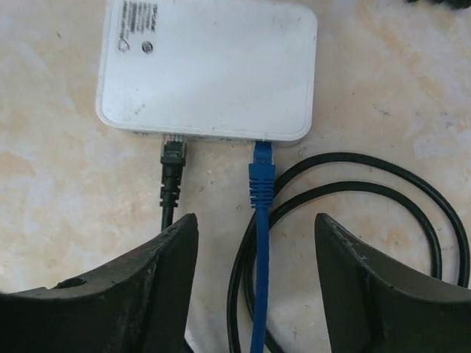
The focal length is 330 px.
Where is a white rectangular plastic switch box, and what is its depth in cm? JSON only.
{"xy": [206, 61], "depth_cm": 15.6}
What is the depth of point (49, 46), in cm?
17.4
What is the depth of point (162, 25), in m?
0.16
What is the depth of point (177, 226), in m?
0.12
